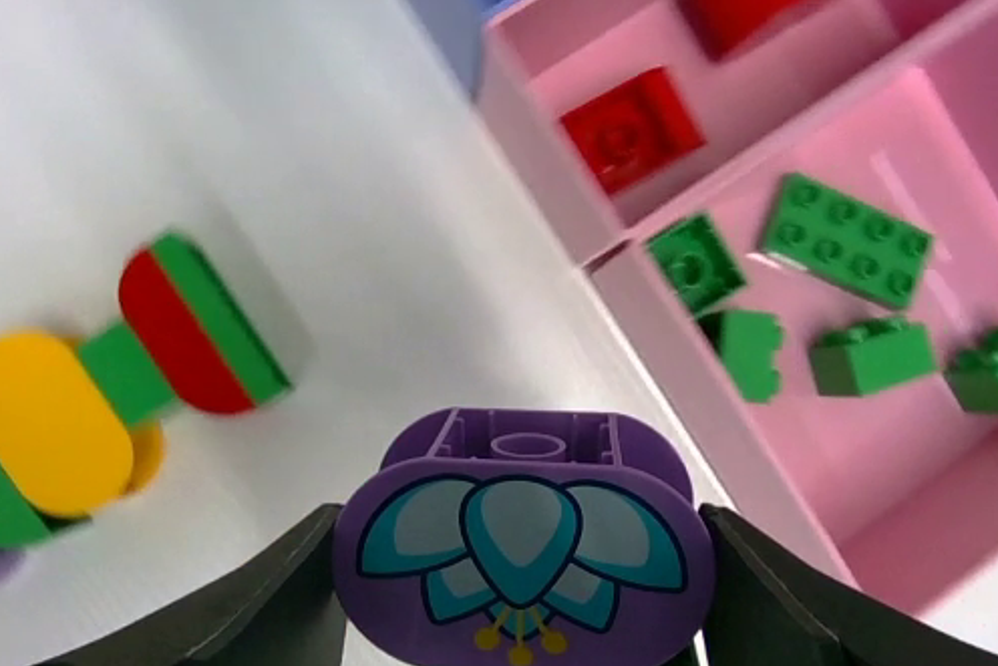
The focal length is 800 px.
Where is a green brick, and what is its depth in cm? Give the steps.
Pixel: (854, 246)
Edges: (776, 209), (920, 276)
Span in pixels = sqrt((920 - 776)^2 + (276 - 209)^2) = 159 px
Real span ≈ 6.3 cm
Distance from the camera = focal length * real span / span in pixels = 800 * 6.3 / 159 = 31.7 cm
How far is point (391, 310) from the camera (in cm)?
29.2
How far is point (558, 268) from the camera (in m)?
0.299
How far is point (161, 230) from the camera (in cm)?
28.0
